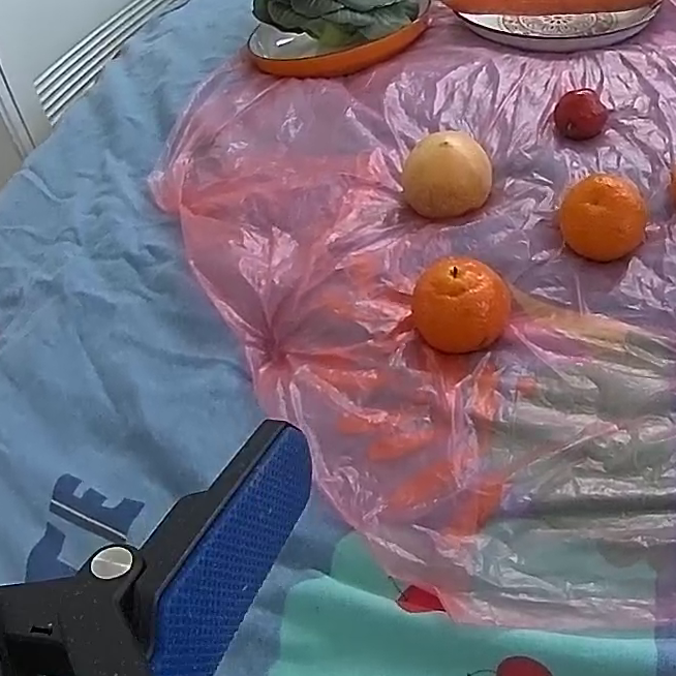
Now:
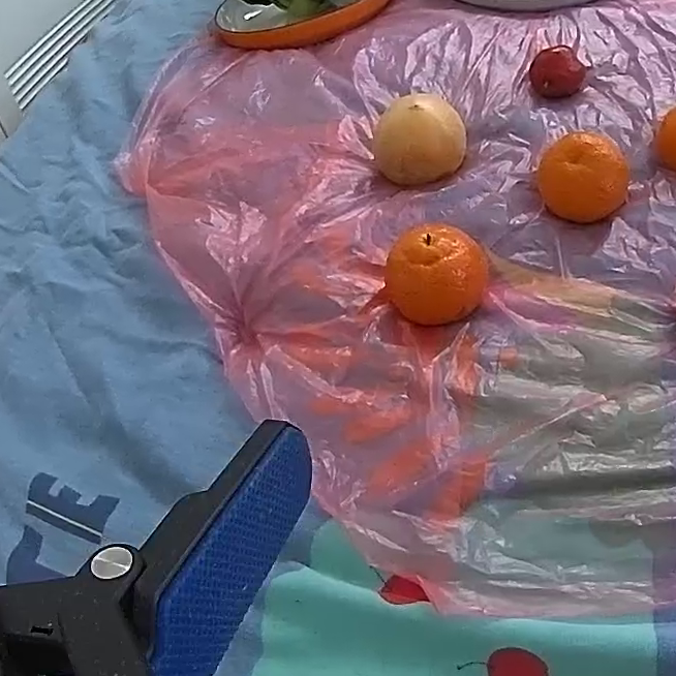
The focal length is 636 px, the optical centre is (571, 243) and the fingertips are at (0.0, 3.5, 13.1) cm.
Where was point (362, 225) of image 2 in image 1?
[390, 255]
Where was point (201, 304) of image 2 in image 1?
[232, 323]
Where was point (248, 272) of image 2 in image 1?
[279, 294]
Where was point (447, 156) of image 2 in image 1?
[473, 192]
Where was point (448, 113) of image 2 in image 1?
[475, 150]
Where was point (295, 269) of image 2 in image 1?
[324, 294]
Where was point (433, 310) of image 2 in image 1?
[457, 339]
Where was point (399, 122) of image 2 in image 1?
[428, 157]
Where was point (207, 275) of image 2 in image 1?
[239, 295]
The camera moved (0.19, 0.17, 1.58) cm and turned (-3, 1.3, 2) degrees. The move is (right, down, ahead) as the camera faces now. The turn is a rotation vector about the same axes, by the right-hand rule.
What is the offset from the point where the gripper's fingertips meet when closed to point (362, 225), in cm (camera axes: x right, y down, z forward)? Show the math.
Match in image 1: (390, 255)
Lens distortion: too large to triangulate
Depth ≈ 29.8 cm
Right of the camera ≈ -10.2 cm
Down from the camera ≈ -0.9 cm
From the fingertips = (right, down, depth) - fingertips = (-10.2, -0.9, 29.8) - (0.0, 3.5, 13.1) = (-10.2, -4.4, 16.7) cm
Between the fingers? no
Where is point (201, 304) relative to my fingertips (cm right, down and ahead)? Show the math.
Match in image 1: (232, 323)
Lens distortion: too large to triangulate
Depth ≈ 26.6 cm
Right of the camera ≈ -17.7 cm
Down from the camera ≈ 2.9 cm
From the fingertips = (right, down, depth) - fingertips = (-17.7, 2.9, 26.6) - (0.0, 3.5, 13.1) = (-17.7, -0.6, 13.5) cm
Between the fingers? no
